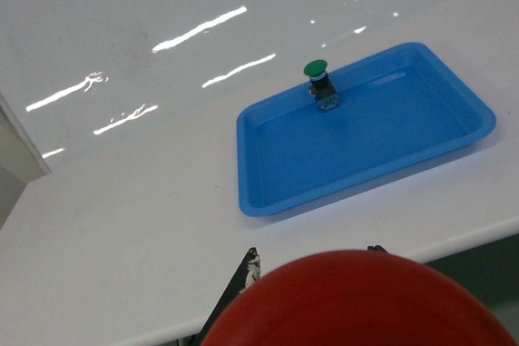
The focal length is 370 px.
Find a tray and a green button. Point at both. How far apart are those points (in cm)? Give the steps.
Tray: at (406, 112), depth ≈ 52.1 cm
Green button: at (315, 68), depth ≈ 55.0 cm
Offset across the image ≈ 14.5 cm
Depth offset = 55.0 - 52.1 = 2.9 cm
Distance = √(offset across the image² + depth offset²) = √(14.5² + 2.9²) = 14.8 cm
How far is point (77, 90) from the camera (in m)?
0.788
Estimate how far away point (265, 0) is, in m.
0.708
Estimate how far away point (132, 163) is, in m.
0.735
